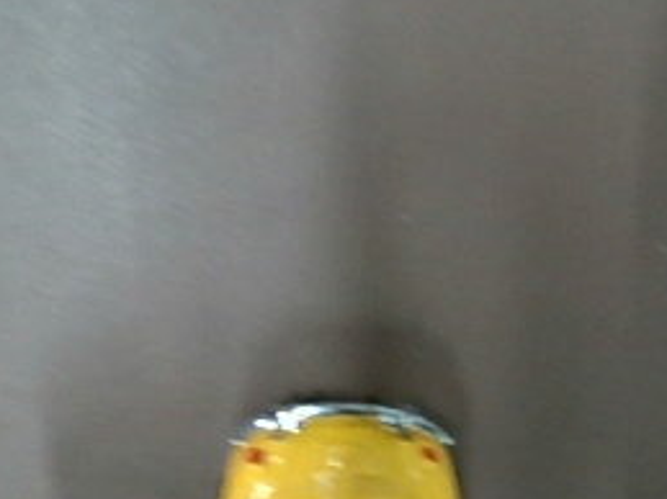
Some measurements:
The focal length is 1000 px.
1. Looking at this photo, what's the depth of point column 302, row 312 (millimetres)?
187 mm
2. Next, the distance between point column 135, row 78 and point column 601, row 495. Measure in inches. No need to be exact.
5 in
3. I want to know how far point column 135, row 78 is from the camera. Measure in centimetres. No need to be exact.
18 cm
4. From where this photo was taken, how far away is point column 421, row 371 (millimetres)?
190 mm
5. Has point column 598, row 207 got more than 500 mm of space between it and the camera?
No
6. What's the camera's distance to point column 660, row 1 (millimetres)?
178 mm
